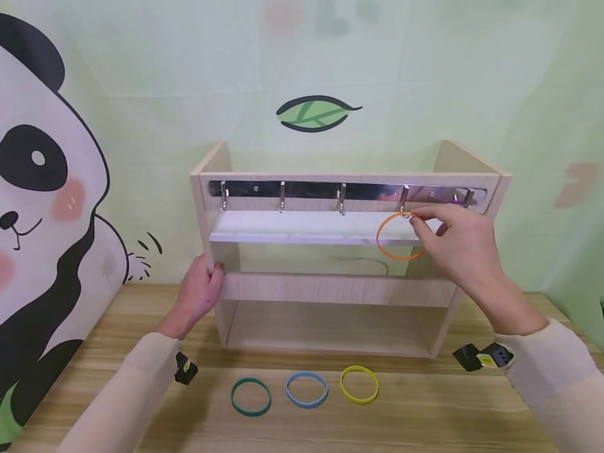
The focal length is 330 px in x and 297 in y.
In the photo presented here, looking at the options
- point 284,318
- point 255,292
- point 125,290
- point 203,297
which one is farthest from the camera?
point 125,290

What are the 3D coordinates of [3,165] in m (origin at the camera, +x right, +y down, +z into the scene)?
(-0.409, -0.093, 0.407)

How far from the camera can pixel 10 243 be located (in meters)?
0.418

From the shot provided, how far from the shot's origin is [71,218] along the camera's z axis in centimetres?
55.1

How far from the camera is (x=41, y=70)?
1.509 feet

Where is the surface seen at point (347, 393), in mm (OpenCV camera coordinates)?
(75, 311, 556)

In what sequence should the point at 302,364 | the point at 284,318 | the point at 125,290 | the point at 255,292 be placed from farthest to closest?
the point at 125,290 → the point at 284,318 → the point at 302,364 → the point at 255,292

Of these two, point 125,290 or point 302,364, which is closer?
point 302,364

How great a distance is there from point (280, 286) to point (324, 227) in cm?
14.0

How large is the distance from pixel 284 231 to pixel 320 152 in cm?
20.3

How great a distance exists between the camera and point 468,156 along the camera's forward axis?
1.670 feet

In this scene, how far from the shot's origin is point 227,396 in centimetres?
53.4

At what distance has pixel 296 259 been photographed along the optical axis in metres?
0.780

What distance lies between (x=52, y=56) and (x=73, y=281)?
419 mm

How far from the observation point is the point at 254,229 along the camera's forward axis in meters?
0.484

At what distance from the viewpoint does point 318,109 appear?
557 millimetres

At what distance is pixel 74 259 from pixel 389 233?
56.9cm

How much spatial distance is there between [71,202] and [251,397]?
0.491 metres

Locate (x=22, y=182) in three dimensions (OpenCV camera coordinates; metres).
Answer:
(-0.406, -0.071, 0.434)

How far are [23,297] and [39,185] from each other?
18.8 centimetres

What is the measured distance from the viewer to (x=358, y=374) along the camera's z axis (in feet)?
1.915

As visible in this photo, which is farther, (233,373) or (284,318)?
(284,318)
